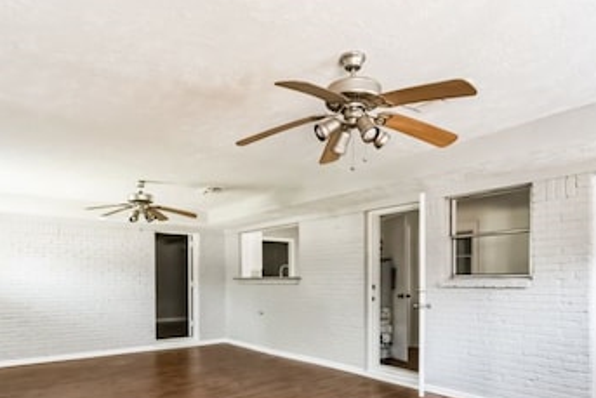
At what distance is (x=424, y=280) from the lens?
177 inches

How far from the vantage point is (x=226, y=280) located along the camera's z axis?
8221 mm

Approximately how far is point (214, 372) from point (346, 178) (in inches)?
121

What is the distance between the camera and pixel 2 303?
19.7 feet

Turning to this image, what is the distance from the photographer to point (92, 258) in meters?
6.89

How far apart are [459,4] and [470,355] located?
345cm

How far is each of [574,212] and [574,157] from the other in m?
0.53

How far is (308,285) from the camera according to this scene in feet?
20.7

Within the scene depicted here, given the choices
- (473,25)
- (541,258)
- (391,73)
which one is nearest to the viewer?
(473,25)

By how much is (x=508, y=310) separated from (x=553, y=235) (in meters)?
0.79

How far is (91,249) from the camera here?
6.90 metres

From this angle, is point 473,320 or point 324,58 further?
point 473,320

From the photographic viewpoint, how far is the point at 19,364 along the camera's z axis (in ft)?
19.5

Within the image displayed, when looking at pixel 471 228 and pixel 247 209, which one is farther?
pixel 247 209

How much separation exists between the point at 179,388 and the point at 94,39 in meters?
3.85

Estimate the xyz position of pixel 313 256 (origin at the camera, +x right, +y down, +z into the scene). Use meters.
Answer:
(0.22, 0.88, 6.27)

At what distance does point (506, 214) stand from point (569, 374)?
5.51 feet

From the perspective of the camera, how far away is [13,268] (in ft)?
20.3

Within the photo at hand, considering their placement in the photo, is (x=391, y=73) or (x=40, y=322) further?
(x=40, y=322)

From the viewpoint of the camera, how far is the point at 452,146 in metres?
4.04

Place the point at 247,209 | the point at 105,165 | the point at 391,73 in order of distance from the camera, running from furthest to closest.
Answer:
the point at 247,209
the point at 105,165
the point at 391,73

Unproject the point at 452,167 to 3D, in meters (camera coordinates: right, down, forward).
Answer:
(1.42, -0.25, 4.10)

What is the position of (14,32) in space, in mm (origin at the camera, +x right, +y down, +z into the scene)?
(-1357, -773, 2191)
